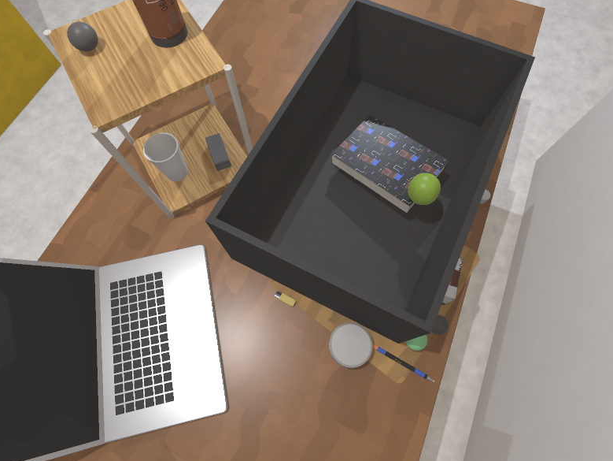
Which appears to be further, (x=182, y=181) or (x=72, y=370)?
(x=182, y=181)

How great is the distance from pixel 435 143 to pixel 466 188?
23.2 centimetres

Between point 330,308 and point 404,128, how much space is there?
1.631 feet

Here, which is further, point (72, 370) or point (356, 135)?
point (356, 135)

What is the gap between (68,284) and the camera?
74.7 centimetres

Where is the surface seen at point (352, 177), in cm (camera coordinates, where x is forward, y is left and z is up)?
(89.5, -11.1, 12.7)

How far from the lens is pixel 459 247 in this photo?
1.973 ft

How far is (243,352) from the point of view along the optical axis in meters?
0.758

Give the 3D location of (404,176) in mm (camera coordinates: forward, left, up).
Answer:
(807, -213, 117)

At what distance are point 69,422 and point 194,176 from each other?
54.6cm

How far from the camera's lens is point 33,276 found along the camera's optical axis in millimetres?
702

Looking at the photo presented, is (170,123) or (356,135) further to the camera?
(170,123)

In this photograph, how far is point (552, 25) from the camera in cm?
194.4

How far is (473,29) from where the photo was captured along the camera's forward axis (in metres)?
1.066

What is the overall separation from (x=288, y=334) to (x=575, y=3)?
2.412m

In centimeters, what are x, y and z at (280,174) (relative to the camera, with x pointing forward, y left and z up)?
(84.8, 5.9, 12.8)

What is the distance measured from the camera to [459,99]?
0.903 metres

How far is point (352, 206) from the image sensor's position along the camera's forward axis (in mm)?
868

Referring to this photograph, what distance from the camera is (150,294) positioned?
2.590 ft

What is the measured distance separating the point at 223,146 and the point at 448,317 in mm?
632

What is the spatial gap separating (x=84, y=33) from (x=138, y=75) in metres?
0.099
